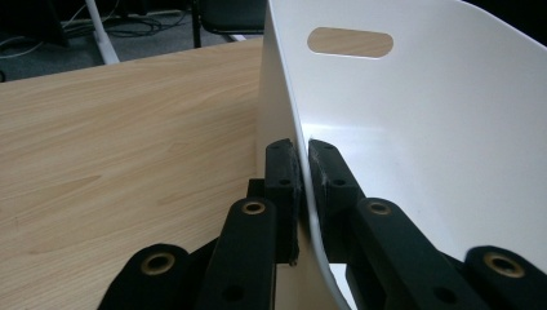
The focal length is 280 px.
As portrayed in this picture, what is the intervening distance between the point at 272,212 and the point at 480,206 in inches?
9.11

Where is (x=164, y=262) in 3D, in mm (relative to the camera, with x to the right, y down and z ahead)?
(-24, 23, 60)

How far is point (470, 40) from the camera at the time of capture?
0.786 feet

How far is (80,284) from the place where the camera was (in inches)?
7.46

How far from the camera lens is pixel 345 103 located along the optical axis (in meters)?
0.305

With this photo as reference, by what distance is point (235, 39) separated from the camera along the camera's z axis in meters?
1.594

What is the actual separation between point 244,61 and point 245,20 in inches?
25.08

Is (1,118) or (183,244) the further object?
(1,118)

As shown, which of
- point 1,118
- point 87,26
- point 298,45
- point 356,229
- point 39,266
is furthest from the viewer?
point 87,26

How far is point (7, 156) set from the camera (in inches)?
10.11

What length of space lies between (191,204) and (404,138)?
22.9cm

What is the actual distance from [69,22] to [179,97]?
179.3cm

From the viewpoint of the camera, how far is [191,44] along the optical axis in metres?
1.694

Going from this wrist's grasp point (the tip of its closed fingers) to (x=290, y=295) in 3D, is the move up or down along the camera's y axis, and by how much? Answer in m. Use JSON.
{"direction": "down", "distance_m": 0.040}

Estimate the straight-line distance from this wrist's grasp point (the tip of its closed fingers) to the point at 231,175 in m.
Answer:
0.164

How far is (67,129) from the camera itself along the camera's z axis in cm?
28.8

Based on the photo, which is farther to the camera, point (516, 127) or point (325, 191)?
point (516, 127)

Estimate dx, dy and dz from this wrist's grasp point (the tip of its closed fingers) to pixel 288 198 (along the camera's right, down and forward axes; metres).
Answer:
(-0.005, 0.004, -0.036)

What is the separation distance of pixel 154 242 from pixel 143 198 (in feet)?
0.146

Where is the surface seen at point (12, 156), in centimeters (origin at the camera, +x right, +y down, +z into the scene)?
(-24.2, 0.1, 25.7)

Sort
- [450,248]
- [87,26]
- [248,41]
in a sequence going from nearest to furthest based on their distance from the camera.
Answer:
1. [450,248]
2. [248,41]
3. [87,26]

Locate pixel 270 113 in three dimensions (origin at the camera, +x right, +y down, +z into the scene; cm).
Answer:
(-0.2, -2.8, 18.8)

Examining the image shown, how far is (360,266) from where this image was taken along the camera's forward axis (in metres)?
0.069

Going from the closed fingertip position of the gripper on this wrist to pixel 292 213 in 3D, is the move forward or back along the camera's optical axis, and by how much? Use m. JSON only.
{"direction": "back", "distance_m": 0.035}

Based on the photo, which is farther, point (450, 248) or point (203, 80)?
point (203, 80)

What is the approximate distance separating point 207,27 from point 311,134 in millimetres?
814

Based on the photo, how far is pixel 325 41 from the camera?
19.76 inches
